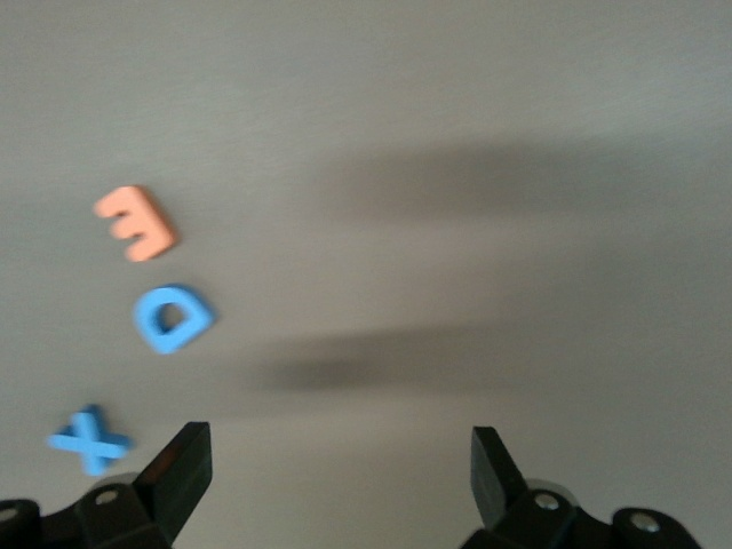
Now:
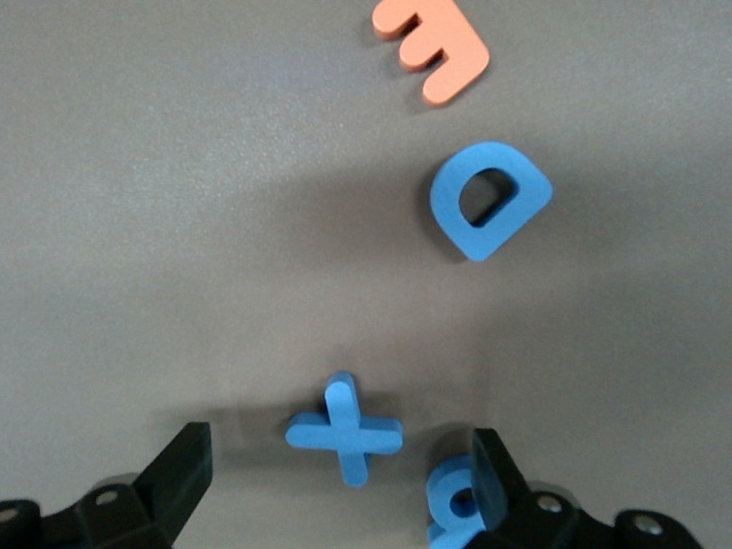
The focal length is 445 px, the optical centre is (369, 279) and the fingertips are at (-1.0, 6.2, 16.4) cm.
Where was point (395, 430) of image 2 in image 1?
[123, 444]
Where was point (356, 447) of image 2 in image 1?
[95, 452]
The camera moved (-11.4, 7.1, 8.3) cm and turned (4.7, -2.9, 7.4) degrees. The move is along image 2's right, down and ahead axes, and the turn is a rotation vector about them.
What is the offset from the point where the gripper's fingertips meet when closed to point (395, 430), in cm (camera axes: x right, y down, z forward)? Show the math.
In image 1: (123, 444)
Lens distortion: small
Corrected for the turn = (123, 444) rotated by (-4.7, 2.9, -7.4) degrees = (169, 512)
Disparity in x = 169 - 395 = -226 px
Pixels from centre = 169 - 369 = -200 px
Depth = (focal length · move right - pixels from centre · move ahead) / disparity = (445 · (-11.4) - (-200) · 8.3) / (-226) = (-5073 - (-1660)) / (-226) = -3413 / (-226) = 15.1 cm
Right of the camera = (x - centre x) · depth / focal length = (395 - 369) · 15.1 / 445 = 0.9 cm
Down from the camera = (y - centre y) · depth / focal length = (430 - 279) · 15.1 / 445 = 5.1 cm
From the fingertips = (right, down, depth) - fingertips = (0.9, 5.1, 15.1) - (-1.0, 6.2, 16.4) = (1.9, -1.1, -1.3) cm
Between the fingers? maybe
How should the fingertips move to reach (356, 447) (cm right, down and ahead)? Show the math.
In image 1: (95, 452)
Lens distortion: small
Corrected for the turn = (95, 452) rotated by (-4.7, 2.9, -7.4) degrees = (142, 523)
Disparity in x = 142 - 356 = -214 px
Pixels from centre = 142 - 369 = -227 px
Depth = (focal length · move right - pixels from centre · move ahead) / disparity = (445 · (-11.4) - (-227) · 8.3) / (-214) = (-5073 - (-1884.1)) / (-214) = -3188.9 / (-214) = 14.9 cm
Right of the camera = (x - centre x) · depth / focal length = (356 - 369) · 14.9 / 445 = -0.4 cm
Down from the camera = (y - centre y) · depth / focal length = (447 - 279) · 14.9 / 445 = 5.6 cm
From the fingertips = (right, down, depth) - fingertips = (-0.4, 5.6, 14.9) - (-1.0, 6.2, 16.4) = (0.6, -0.6, -1.5) cm
Between the fingers? yes
